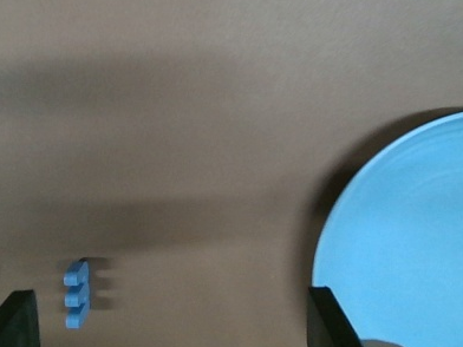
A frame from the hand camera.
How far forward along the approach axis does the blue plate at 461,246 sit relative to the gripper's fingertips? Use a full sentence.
The remaining forward travel before the fingers are even with the blue plate at 461,246 is 11.3 centimetres.
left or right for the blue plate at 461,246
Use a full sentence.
Horizontally, the blue plate at 461,246 is offset from the gripper to the right.
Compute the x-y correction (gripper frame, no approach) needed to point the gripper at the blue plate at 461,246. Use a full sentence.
The alignment correction needed for the blue plate at 461,246 in the end effector's frame is 17.1 centimetres right and 2.7 centimetres down.
